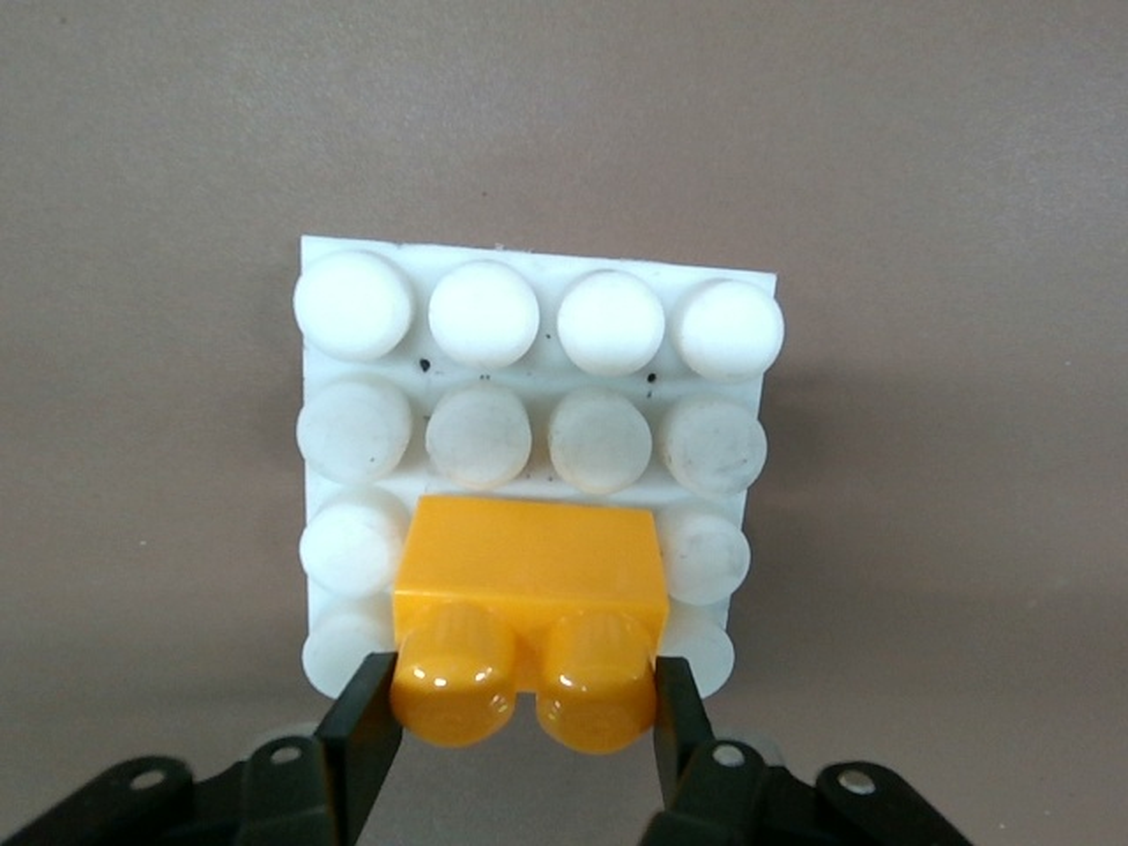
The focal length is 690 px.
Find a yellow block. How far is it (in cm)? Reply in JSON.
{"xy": [538, 598], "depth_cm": 15.1}
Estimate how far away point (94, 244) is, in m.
0.18
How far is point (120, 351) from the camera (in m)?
0.18
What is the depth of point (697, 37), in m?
0.18
